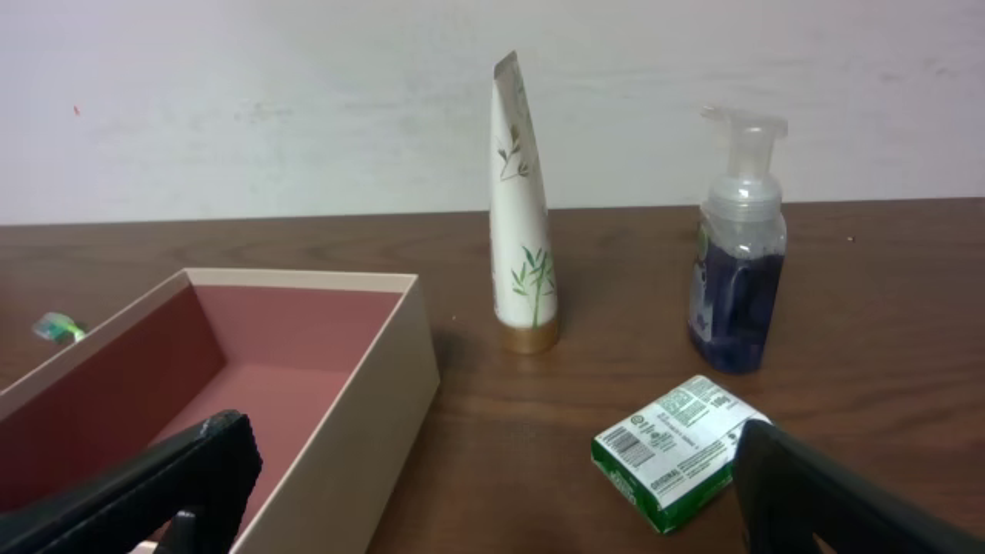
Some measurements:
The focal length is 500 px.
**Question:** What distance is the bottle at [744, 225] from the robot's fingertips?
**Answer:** My estimate: 10.5 in.

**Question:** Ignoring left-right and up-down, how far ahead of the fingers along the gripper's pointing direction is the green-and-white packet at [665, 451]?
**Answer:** Roughly 5.0 in ahead of the tips.

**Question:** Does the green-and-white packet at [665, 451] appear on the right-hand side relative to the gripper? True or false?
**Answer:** True

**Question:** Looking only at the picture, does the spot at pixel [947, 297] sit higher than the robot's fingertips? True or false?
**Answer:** True.

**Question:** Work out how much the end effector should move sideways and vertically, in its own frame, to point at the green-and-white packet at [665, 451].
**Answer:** You'd move 3.6 in right and 4.8 in down.

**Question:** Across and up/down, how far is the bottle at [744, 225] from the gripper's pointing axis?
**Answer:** It's 6.0 in right and 1.0 in down.

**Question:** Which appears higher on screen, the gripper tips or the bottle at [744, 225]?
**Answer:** In the photo, the bottle at [744, 225] appears higher than the gripper tips.

